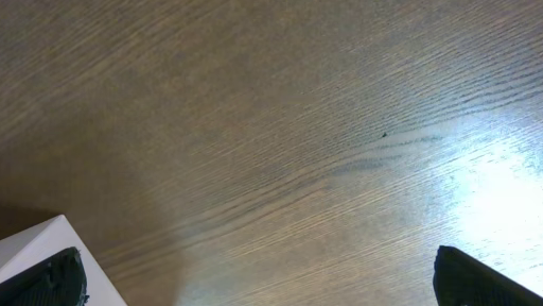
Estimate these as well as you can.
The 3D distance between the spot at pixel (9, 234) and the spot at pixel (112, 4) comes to 25 centimetres.
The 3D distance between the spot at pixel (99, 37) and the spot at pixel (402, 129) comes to 25 centimetres.
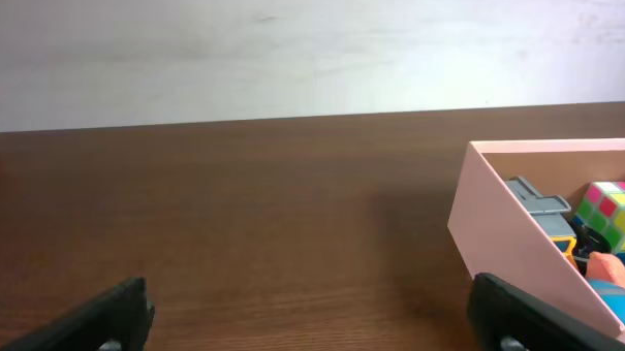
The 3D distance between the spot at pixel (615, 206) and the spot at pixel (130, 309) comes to 38 centimetres.
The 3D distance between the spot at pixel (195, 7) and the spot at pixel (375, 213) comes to 42 centimetres.
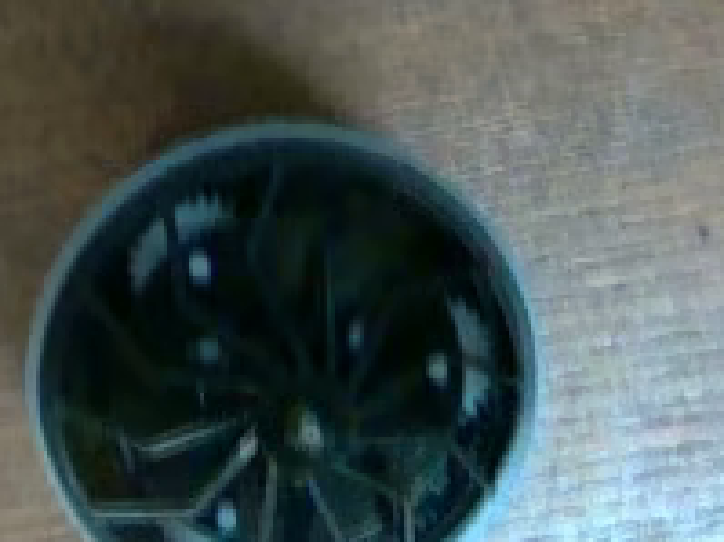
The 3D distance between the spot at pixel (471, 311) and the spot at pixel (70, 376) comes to 4 centimetres.
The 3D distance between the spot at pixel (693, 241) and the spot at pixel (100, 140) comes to 7 centimetres.
